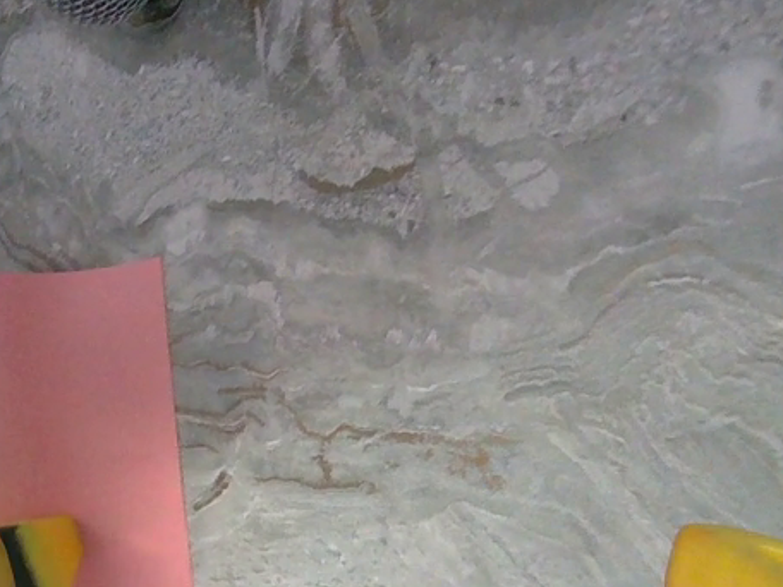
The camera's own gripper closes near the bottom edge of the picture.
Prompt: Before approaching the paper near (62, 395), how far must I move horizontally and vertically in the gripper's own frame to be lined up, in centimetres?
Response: left by 11.3, then down by 7.9

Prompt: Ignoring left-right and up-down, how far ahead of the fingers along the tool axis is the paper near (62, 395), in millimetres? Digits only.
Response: 168

